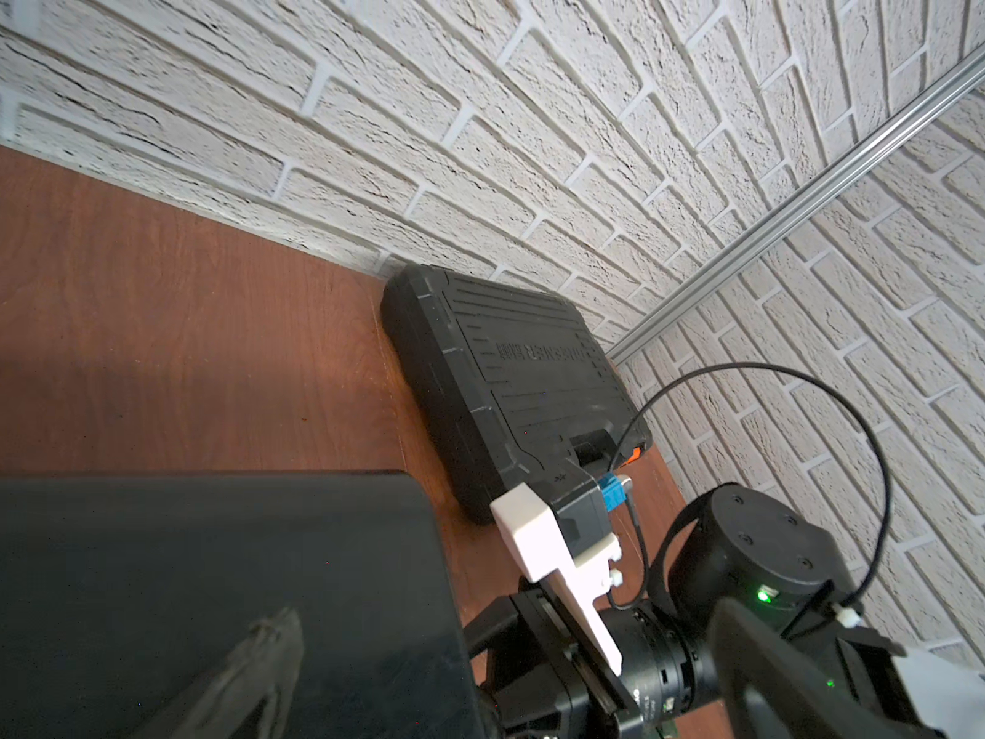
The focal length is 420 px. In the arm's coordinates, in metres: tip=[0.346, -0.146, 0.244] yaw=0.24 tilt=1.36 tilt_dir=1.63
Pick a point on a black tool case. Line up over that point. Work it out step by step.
Black tool case: pixel (509, 373)
Spot straight below the gripper: (388, 675)
Offset right in the image ≈ 0.128 m
Offset up in the image ≈ 0.303 m
Image right, in the arm's axes = (cos(yaw), sin(yaw)) = (cos(0.24), sin(0.24)) = (0.971, 0.238)
Image up, in the arm's axes = (-sin(yaw), cos(yaw)) = (-0.238, 0.971)
Move = offset right * image right + offset up * image up = 0.128 * (0.971, 0.238) + 0.303 * (-0.238, 0.971) = (0.052, 0.325) m
Target = tip + move = (0.346, -0.146) + (0.052, 0.325) = (0.398, 0.179) m
Length of the move = sqrt(0.052^2 + 0.325^2) = 0.329 m
Lined up already (within 0.02 m)? 0.329 >= 0.02, so no
